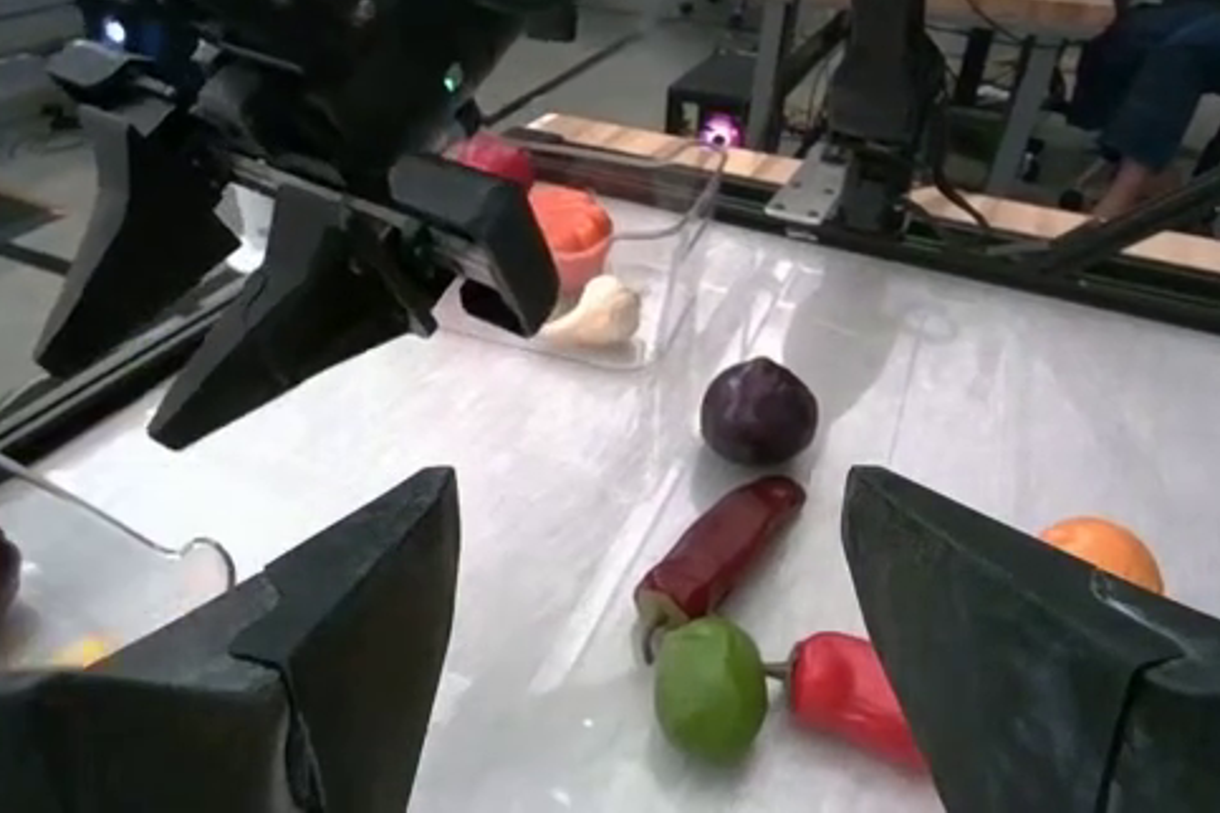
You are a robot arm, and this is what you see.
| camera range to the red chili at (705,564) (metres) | 0.374 |
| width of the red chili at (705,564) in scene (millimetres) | 34 |
